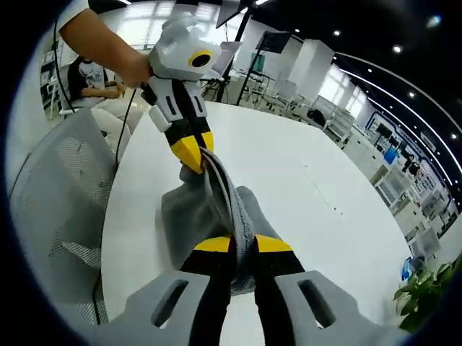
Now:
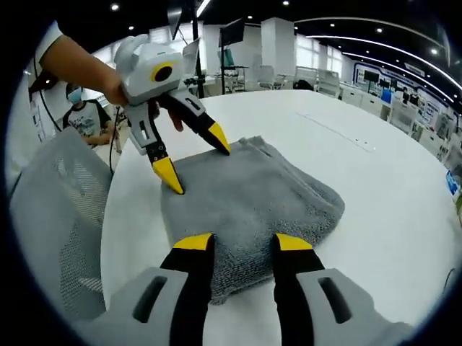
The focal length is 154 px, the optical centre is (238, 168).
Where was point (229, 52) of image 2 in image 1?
[262, 59]
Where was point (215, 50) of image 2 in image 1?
[251, 49]
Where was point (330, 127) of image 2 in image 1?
[318, 189]
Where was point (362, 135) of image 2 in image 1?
[343, 204]
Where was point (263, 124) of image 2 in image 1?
[263, 166]
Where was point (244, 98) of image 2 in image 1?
[257, 121]
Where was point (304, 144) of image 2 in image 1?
[288, 203]
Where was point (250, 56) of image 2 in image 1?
[281, 66]
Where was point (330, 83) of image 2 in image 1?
[342, 123]
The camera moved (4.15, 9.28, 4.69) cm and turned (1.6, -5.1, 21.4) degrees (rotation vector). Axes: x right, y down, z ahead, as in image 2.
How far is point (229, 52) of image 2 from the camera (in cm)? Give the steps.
In image 1: (262, 59)
Lens distortion: too large to triangulate
Depth ≈ 151.9 cm
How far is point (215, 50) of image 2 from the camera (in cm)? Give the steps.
In image 1: (251, 49)
Lens distortion: too large to triangulate
Depth ≈ 362.5 cm
